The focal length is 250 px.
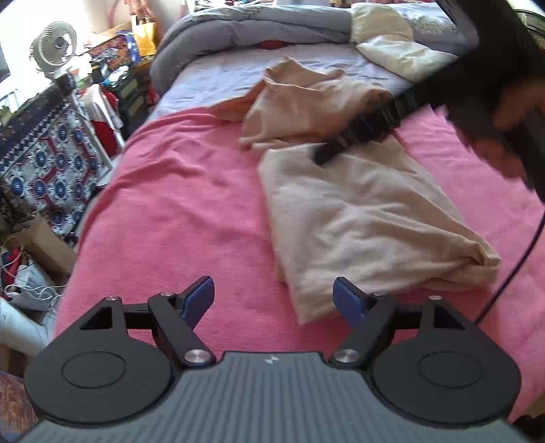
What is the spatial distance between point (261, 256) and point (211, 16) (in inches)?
36.04

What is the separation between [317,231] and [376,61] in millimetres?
681

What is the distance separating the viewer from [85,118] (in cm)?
100.5

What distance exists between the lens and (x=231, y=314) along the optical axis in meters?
0.200

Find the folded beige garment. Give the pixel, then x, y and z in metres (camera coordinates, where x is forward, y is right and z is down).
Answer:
(360, 218), at (0.213, 0.075, -0.003)

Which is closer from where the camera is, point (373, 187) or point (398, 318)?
point (398, 318)

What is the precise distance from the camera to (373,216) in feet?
0.702

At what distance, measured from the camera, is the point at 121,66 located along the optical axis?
1260 millimetres

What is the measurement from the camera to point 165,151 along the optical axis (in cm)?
35.0

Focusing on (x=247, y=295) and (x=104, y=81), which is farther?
(x=104, y=81)

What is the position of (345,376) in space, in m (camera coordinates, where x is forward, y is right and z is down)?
(0.051, 0.017, 0.037)

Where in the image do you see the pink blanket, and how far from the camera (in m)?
(177,211), 0.275 m

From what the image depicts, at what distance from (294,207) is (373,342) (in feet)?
0.510

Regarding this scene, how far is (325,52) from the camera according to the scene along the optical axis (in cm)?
69.2

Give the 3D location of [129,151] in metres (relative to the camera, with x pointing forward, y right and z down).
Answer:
(0.378, -0.249, -0.121)

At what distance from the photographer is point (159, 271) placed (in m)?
0.225

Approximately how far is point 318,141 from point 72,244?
1216 millimetres

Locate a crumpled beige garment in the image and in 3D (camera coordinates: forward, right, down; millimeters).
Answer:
(306, 102), at (300, 42, -154)

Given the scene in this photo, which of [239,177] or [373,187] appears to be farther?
[239,177]

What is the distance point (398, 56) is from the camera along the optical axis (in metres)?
0.544
